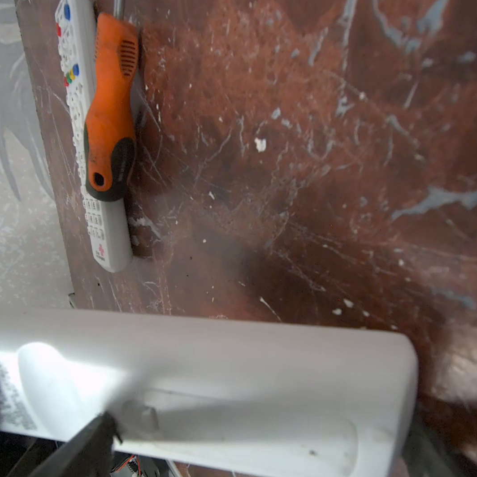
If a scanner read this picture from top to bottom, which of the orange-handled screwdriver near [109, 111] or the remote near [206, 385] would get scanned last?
the remote
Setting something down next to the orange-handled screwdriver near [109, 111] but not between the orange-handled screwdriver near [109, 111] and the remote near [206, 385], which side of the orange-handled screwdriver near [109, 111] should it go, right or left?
left
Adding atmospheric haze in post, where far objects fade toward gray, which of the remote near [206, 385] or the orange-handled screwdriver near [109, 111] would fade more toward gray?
the orange-handled screwdriver
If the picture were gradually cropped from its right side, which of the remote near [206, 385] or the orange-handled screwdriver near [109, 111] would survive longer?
the orange-handled screwdriver
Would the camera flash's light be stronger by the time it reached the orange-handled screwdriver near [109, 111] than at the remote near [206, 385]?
no
